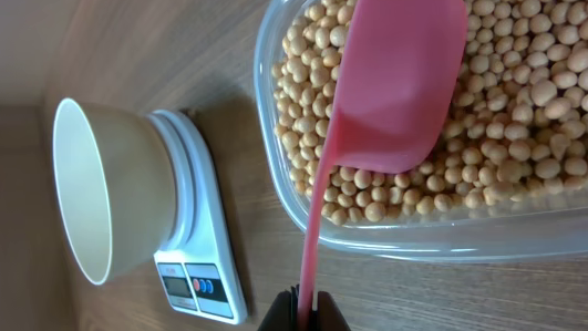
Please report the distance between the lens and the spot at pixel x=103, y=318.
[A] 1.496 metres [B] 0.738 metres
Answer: [B] 0.738 metres
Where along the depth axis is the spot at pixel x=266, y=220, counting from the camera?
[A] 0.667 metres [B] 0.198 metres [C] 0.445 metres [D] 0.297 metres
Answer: [D] 0.297 metres
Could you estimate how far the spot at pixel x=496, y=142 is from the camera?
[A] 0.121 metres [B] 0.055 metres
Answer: [A] 0.121 metres
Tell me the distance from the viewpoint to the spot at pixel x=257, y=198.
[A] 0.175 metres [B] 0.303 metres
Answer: [B] 0.303 metres
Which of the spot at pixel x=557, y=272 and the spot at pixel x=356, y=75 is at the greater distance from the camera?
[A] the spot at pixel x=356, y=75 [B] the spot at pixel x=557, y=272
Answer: [B] the spot at pixel x=557, y=272
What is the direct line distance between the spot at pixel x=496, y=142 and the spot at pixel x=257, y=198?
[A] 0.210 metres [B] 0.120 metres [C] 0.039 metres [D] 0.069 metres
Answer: [A] 0.210 metres
